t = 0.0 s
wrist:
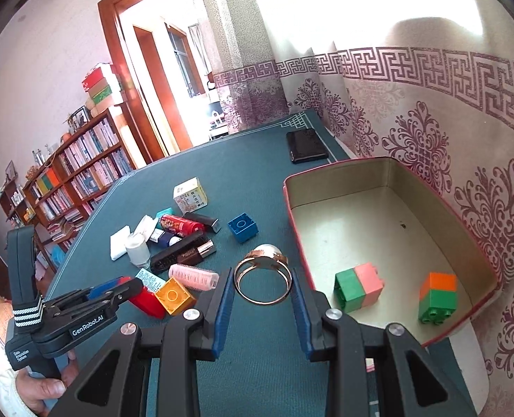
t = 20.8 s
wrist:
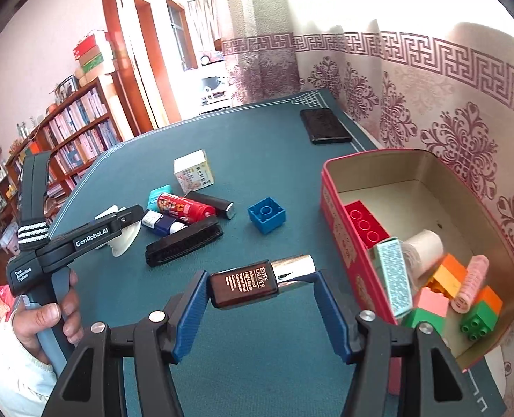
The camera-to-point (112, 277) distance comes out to twenty-four centimetres.
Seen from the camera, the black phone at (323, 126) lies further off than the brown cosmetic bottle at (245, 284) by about twenty-nine centimetres.
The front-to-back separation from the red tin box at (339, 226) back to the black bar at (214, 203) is eight centimetres.
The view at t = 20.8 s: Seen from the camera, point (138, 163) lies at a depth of forty-six centimetres.
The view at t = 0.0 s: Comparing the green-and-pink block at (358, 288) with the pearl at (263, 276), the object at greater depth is the pearl.
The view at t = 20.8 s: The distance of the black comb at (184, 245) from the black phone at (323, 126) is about thirty-five centimetres.
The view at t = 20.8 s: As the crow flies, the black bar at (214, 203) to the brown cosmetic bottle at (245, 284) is eighteen centimetres.
